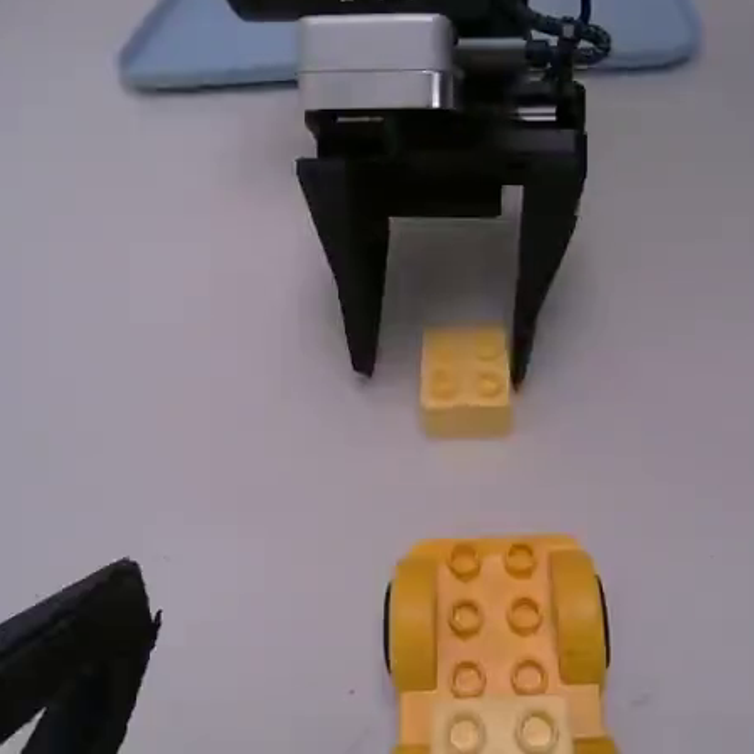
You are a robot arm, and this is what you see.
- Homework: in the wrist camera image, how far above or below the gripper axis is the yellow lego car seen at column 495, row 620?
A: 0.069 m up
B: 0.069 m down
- B: 0.069 m down
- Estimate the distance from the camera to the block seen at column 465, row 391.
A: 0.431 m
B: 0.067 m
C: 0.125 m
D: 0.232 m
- D: 0.232 m
